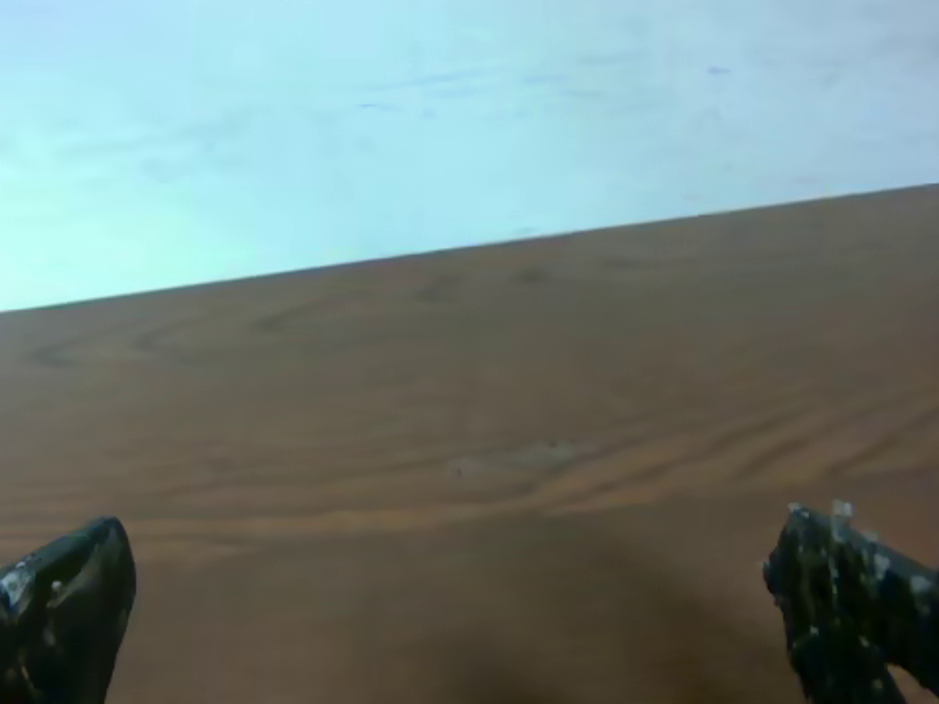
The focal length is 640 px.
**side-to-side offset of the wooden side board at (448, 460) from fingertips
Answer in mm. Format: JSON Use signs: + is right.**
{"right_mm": 3}

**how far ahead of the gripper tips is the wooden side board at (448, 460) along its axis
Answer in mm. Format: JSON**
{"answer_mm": 227}

